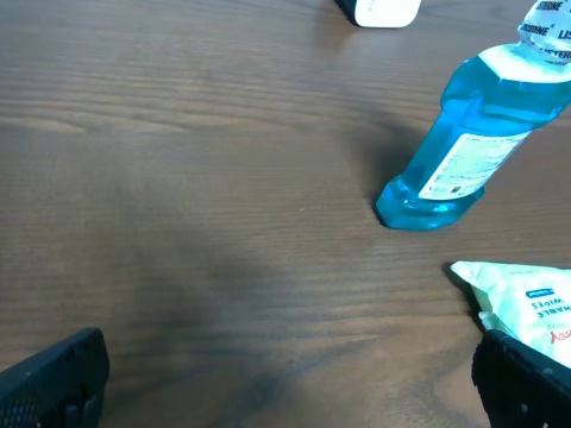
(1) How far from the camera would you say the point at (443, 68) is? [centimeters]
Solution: 43.0 centimeters.
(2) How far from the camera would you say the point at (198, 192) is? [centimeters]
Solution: That's 26.1 centimeters.
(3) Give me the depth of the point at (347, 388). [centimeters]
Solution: Maybe 20.3 centimeters.
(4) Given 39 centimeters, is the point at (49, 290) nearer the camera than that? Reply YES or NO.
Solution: YES.
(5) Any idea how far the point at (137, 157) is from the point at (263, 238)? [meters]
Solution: Just about 0.106 meters.
